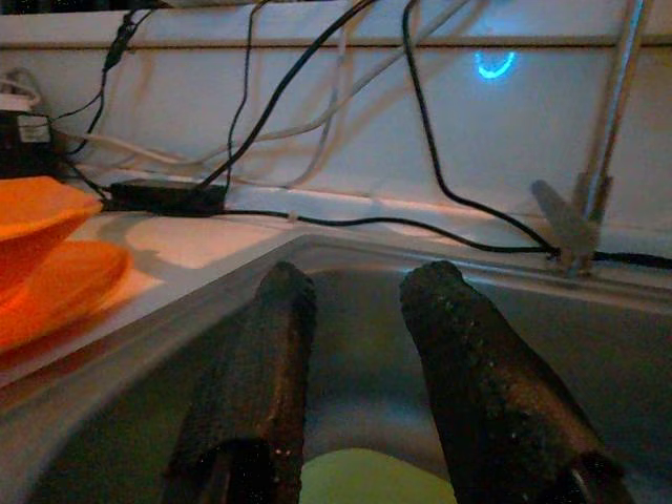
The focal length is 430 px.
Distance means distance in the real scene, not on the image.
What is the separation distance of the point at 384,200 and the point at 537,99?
18.0cm

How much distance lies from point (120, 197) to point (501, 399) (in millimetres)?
548

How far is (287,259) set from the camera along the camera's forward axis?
1.236 feet

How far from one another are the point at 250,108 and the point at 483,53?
0.258 metres

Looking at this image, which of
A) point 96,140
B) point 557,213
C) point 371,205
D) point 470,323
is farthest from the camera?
point 96,140

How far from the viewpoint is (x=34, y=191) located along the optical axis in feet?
1.020

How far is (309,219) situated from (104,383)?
0.319 m

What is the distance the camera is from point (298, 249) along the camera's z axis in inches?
15.90

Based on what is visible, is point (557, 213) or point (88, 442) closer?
point (88, 442)

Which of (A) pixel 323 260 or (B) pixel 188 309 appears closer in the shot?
(B) pixel 188 309

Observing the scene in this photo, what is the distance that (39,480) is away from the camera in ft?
0.499

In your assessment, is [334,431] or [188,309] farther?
[334,431]

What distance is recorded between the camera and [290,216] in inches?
19.22

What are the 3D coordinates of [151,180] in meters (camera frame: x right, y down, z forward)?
(-0.241, -0.093, 0.555)

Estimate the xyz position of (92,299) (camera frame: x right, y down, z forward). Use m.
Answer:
(-0.144, 0.030, 0.251)

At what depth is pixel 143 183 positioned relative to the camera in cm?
52.6

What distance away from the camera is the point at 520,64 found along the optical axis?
0.389 meters

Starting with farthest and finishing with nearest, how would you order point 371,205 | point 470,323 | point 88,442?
point 371,205
point 88,442
point 470,323

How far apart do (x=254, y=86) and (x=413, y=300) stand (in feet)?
1.467

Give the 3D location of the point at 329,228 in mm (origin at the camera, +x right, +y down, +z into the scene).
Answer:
(-4, -25, 479)

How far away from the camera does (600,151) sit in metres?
0.341

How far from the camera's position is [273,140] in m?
0.503

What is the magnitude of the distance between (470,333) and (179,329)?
0.216 meters
